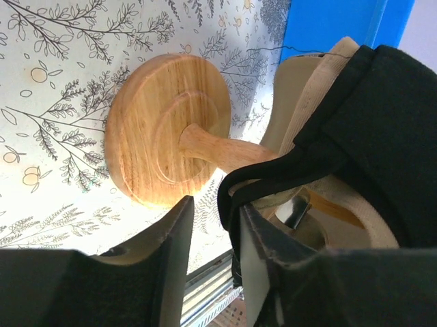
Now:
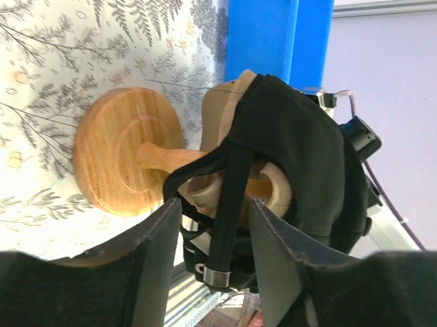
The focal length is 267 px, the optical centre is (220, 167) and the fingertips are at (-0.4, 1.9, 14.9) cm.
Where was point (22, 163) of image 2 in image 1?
[40, 179]
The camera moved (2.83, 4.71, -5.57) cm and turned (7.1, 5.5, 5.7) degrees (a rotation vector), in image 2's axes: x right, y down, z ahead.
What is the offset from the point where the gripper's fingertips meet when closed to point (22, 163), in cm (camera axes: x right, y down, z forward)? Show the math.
Match in image 1: (40, 179)
Lens distortion: small
Corrected for the turn = (40, 179) rotated by (-7.1, -5.5, -5.7) degrees = (0, 236)
Parallax in y = 236 - 163 = 73 px
Pixels from centre = 236 - 167 = 69 px
Depth = (focal length * move down - pixels from centre * move ahead) / parallax = (267 * 4.71 - 69 * (-5.57)) / 73 = (1257.57 - (-384.33)) / 73 = 1641.9 / 73 = 22.5 cm
Right of the camera: about -16.9 cm
Down from the camera: about -0.3 cm
From the fingertips = (right, down, depth) - fingertips = (-16.9, -0.3, 22.5) - (-0.4, 1.9, 14.9) = (-16.5, -2.2, 7.6) cm
Between the fingers? no
